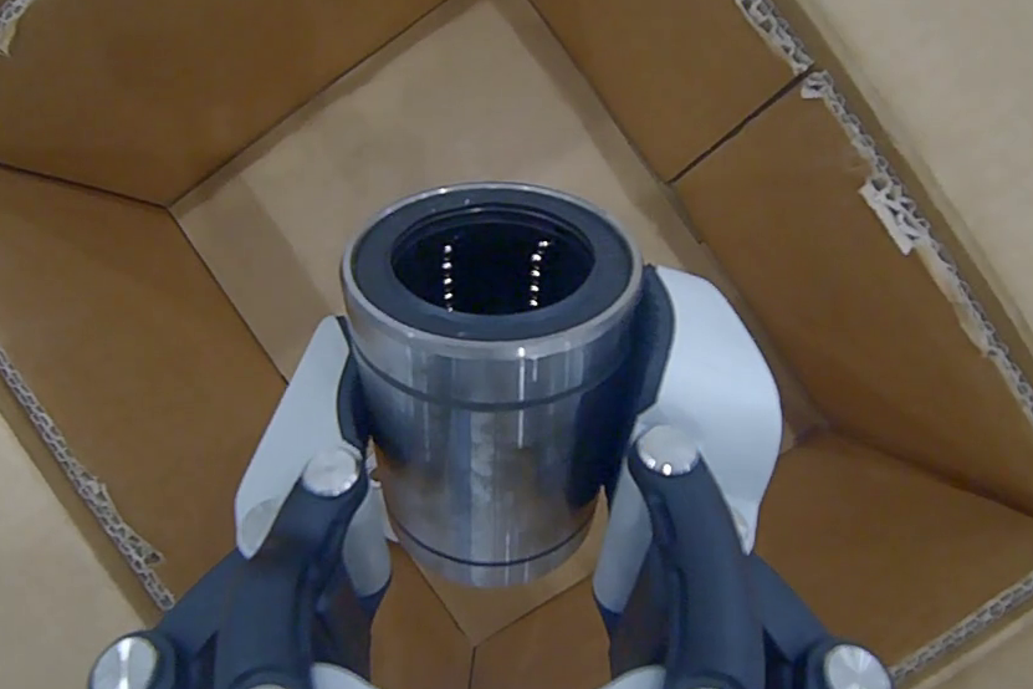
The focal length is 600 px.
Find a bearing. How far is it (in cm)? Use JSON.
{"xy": [490, 348], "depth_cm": 8.6}
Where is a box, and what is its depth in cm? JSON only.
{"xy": [110, 62], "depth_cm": 20.1}
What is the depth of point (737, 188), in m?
0.23
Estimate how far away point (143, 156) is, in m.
0.26
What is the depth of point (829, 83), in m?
0.15
